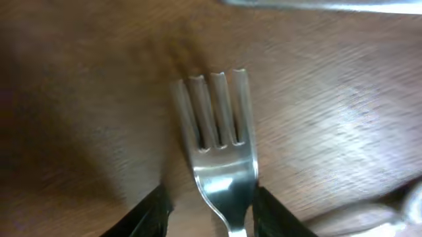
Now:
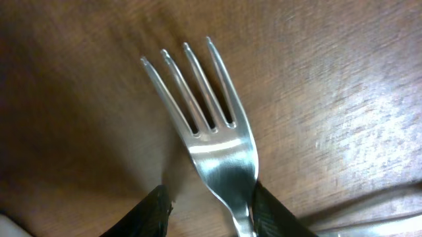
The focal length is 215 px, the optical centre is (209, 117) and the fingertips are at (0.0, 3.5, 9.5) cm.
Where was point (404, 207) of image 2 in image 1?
[368, 219]
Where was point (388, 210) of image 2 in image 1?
[355, 222]
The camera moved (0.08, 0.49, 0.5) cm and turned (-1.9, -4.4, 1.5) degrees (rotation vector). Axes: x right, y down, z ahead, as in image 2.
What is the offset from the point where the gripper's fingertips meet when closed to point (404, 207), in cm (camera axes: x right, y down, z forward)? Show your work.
Match in image 1: (368, 219)
Lens distortion: small
Without the rotation = (368, 219) rotated by (1.9, 4.4, -1.5) degrees = (395, 212)
Parallax in x = 395 − 404 = -9 px, too small to triangulate
Estimated depth ≈ 9.2 cm
Right of the camera = (x − centre x) × depth / focal length = (404 − 209) × 9.2 / 215 = 8.3 cm
Down from the camera = (y − centre y) × depth / focal length = (207 − 117) × 9.2 / 215 = 3.9 cm
From the fingertips = (right, down, depth) − fingertips = (8.3, 3.9, 9.2) − (0.0, 3.5, 9.5) = (8.3, 0.4, -0.3) cm
Between the fingers? no
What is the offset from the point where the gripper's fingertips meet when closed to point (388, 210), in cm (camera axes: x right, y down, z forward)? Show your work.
Match in image 1: (355, 222)
Lens distortion: small
Without the rotation = (355, 222) rotated by (1.9, 4.4, -1.5) degrees = (381, 215)
Parallax in x = 381 − 388 = -7 px, too small to triangulate
Estimated depth ≈ 9.3 cm
Right of the camera ≈ 7.9 cm
Down from the camera ≈ 4.1 cm
From the fingertips = (right, down, depth) − fingertips = (7.9, 4.1, 9.3) − (0.0, 3.5, 9.5) = (7.9, 0.6, -0.2) cm
Between the fingers? no
